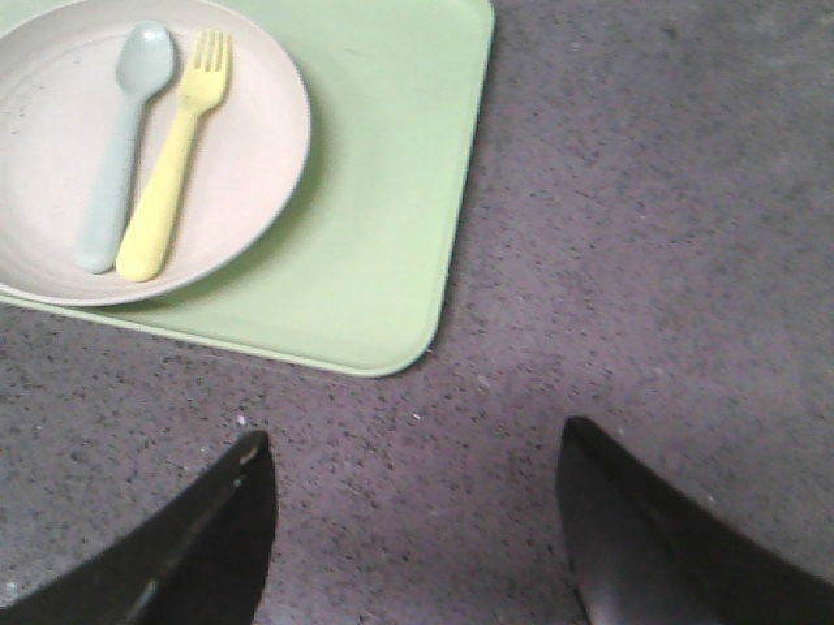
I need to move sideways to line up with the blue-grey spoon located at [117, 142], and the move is 16.5 cm left.
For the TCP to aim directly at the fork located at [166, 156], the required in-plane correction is 13.8 cm left and 2.0 cm up.
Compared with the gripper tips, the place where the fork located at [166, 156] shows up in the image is higher.
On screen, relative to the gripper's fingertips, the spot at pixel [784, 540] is lower.
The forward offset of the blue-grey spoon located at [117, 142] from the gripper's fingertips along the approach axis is 25.8 cm.
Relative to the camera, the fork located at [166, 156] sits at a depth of 34.8 cm.
